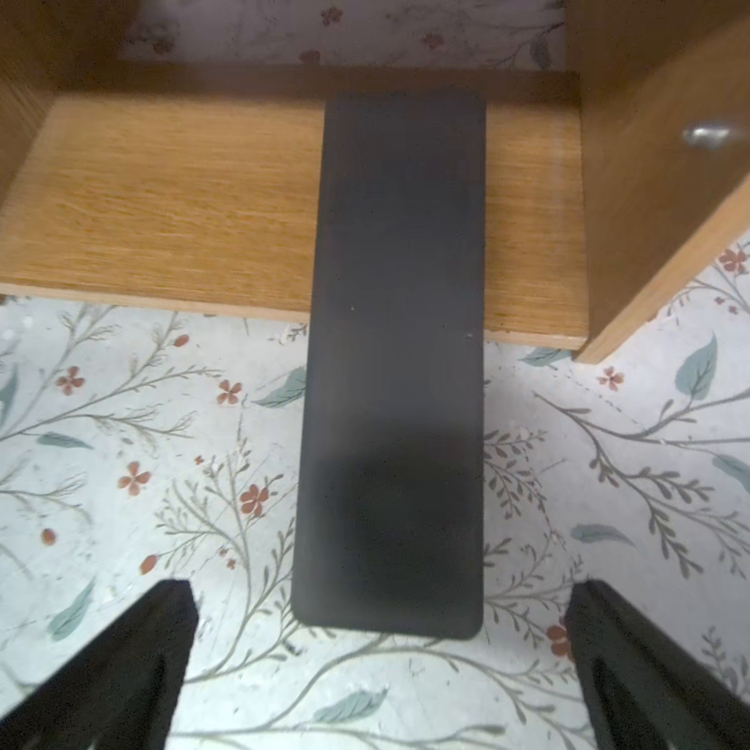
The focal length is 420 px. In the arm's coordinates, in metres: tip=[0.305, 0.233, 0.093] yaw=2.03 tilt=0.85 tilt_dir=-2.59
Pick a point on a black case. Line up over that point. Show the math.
Black case: pixel (395, 357)
Where the gripper would land: (397, 589)
Offset right in the image ≈ 0.001 m
Offset up in the image ≈ 0.076 m
Image right, in the arm's axes = (cos(yaw), sin(yaw)) = (cos(2.03), sin(2.03)) = (-0.443, 0.896)
Image up, in the arm's axes = (-sin(yaw), cos(yaw)) = (-0.896, -0.443)
Move = offset right × image right + offset up × image up = 0.001 × (-0.443, 0.896) + 0.076 × (-0.896, -0.443) = (-0.069, -0.033) m
Goal = tip + move = (0.305, 0.233) + (-0.069, -0.033) = (0.236, 0.200) m
Distance to move = √((-0.069)² + (-0.033)²) = 0.076 m
Lined up before the move (within 0.02 m)? 0.076 ≥ 0.02, so no
